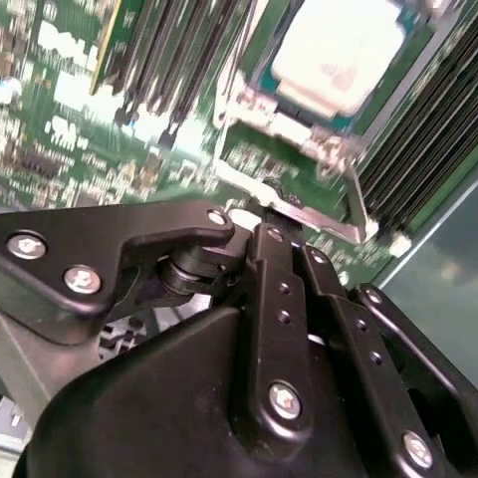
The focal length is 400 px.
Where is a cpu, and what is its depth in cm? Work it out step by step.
Position in the image: (337, 55)
Edges: (291, 25), (384, 74)
Size in pixels = √((384 - 291)² + (74 - 25)²) = 105 px
True size ≈ 4.3 cm
Depth = focal length · true size / size in pixels = 400 · 4.3 / 105 = 16.4 cm
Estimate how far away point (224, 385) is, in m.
0.069
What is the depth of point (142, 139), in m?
0.188
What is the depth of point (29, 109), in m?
0.180
